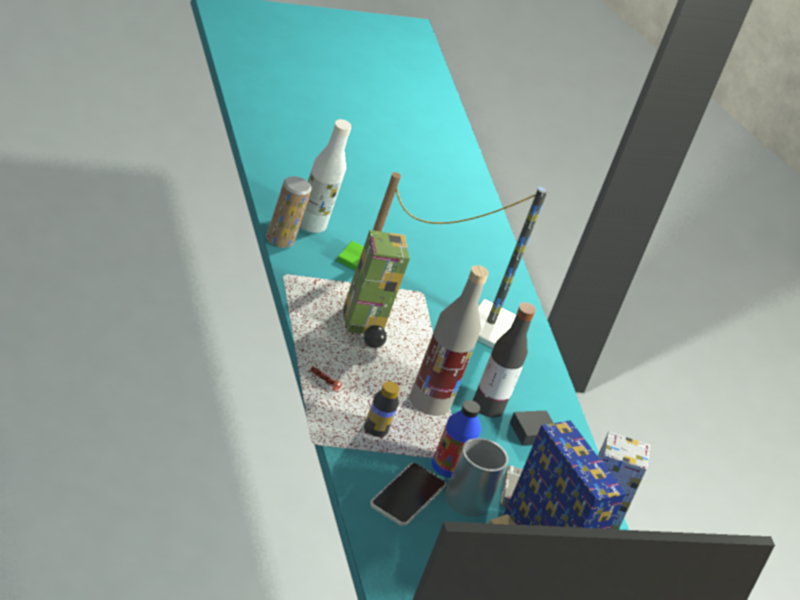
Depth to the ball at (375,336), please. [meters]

4.72 metres

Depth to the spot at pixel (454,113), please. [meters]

5.42 metres

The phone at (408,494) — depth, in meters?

4.46 metres

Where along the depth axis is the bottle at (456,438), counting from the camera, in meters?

4.48 metres

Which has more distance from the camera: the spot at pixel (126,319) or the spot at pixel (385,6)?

the spot at pixel (385,6)

